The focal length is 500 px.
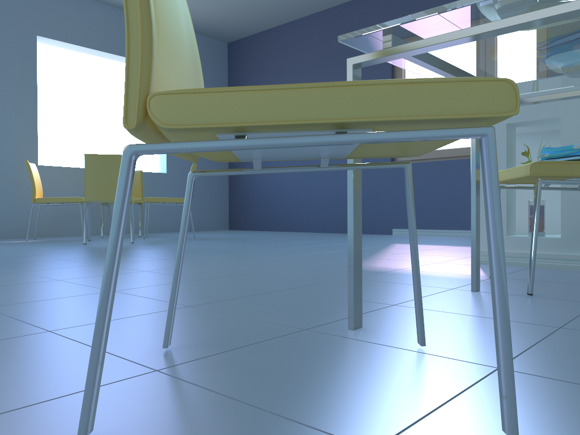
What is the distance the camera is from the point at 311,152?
0.75 m

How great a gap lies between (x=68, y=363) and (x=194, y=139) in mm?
454

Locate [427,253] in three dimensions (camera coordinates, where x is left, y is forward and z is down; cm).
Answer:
(-78, 286, 20)

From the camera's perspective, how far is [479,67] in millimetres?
1177

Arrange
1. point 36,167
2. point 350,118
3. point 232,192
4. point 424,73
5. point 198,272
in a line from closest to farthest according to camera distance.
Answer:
point 350,118 → point 424,73 → point 198,272 → point 36,167 → point 232,192

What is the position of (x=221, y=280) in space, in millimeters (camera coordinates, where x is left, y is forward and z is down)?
(243, 1775, 223)

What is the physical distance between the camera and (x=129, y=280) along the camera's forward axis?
5.91 feet

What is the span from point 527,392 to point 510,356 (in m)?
0.19

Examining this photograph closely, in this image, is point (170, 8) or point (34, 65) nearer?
point (170, 8)

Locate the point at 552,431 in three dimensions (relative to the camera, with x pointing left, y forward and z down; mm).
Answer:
(-287, 549, 234)

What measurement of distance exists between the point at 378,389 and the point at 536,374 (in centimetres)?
25

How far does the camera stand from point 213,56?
6.54 metres

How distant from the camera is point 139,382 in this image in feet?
2.35

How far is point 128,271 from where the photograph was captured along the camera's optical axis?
2.08m

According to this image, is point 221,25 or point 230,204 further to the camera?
point 230,204

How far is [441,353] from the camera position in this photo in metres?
0.85

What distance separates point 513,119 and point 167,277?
1591mm

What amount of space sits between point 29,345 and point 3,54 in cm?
470

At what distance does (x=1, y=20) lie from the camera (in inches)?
184

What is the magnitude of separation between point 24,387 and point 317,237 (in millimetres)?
4019

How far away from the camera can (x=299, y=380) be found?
0.72m

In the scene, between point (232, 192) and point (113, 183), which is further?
point (232, 192)

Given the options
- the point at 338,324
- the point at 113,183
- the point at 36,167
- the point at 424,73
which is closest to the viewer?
the point at 338,324
